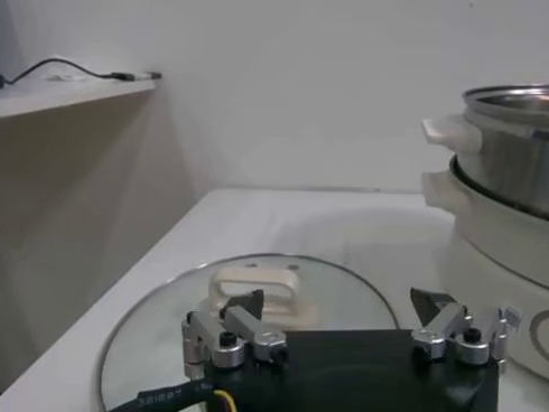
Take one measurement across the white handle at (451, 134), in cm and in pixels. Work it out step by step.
True span ≈ 4.6 cm
Edge pixels: (425, 134), (481, 134)
Span in the image = 481 - 425 = 56 px
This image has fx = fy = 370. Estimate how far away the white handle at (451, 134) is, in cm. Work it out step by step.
Distance from the camera = focal length × true span / span in the image = 370 × 4.6 / 56 = 30.4 cm
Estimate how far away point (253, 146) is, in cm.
71.3
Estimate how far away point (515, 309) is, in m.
0.30
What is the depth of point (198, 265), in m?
0.48
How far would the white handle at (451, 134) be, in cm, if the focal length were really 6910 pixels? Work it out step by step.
Distance from the camera = focal length × true span / span in the image = 6910 × 4.6 / 56 = 567.6 cm
